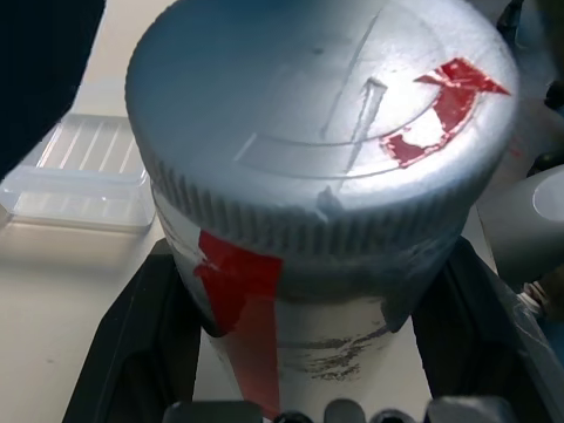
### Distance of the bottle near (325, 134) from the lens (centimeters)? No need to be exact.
about 6 centimeters

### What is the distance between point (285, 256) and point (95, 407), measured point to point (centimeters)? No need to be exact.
about 4 centimeters

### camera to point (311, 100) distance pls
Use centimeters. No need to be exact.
about 6 centimeters

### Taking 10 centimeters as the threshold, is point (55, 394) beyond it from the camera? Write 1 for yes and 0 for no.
1

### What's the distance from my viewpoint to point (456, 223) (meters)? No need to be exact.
about 0.07 meters

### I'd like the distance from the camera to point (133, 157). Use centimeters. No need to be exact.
about 29 centimeters

